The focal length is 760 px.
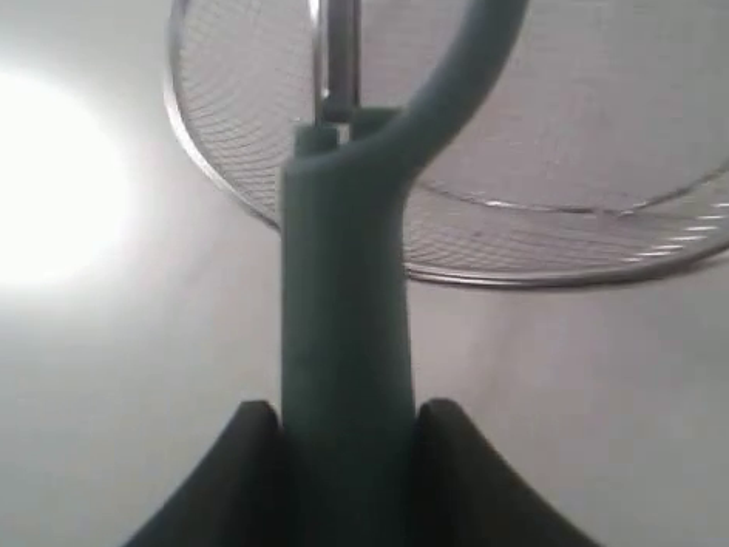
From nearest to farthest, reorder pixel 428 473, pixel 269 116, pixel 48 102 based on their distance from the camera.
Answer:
pixel 428 473 → pixel 269 116 → pixel 48 102

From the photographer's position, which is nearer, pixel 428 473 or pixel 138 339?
pixel 428 473

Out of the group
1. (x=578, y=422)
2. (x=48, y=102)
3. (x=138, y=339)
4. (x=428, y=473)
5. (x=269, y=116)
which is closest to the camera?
(x=428, y=473)

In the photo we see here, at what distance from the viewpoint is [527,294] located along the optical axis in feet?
0.96

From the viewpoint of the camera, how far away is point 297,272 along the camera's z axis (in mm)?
106

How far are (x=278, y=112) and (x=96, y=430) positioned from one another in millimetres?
200

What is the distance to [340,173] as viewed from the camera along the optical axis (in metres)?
0.10

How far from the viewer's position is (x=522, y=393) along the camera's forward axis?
0.28 metres

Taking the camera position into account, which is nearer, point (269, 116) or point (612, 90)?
point (612, 90)

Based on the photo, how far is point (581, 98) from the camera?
0.30m

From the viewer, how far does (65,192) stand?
19.39 inches

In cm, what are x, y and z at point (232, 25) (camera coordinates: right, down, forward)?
(-6.5, -12.1, 36.8)

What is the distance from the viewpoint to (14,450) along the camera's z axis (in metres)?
0.45

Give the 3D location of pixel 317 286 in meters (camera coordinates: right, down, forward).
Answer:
(-0.007, 0.002, 0.105)

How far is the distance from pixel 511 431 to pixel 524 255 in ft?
0.21

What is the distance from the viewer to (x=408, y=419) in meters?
0.11

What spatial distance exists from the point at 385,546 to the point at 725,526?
180 mm

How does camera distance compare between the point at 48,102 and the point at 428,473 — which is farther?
the point at 48,102

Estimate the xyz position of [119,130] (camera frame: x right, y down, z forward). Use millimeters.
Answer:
(-155, -90, 476)

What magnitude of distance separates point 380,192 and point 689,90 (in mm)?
213

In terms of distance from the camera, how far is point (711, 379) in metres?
0.25

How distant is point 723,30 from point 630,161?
56mm

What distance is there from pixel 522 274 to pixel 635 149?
0.08m
